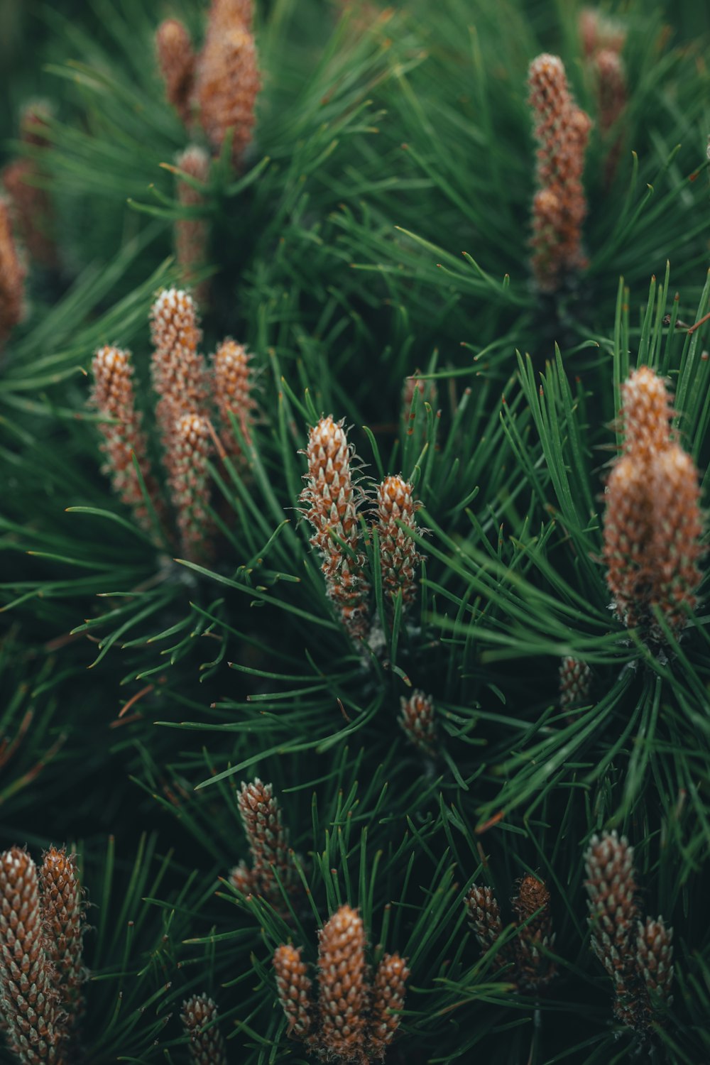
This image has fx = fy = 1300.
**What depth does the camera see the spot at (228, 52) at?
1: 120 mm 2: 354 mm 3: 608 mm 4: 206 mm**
2

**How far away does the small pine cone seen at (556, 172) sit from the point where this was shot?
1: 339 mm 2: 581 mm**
1

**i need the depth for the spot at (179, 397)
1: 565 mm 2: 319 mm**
2

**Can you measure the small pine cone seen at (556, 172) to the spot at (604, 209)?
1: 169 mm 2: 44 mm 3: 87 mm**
2

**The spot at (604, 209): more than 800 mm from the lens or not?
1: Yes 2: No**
2

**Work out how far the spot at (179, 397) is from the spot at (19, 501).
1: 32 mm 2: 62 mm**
2

